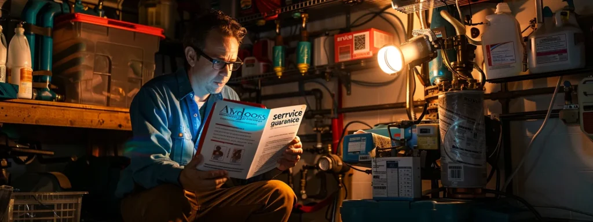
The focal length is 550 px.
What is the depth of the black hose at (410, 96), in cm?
275.4
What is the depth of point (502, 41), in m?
2.256
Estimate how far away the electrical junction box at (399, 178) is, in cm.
202.7
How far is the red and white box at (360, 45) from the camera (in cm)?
289.8
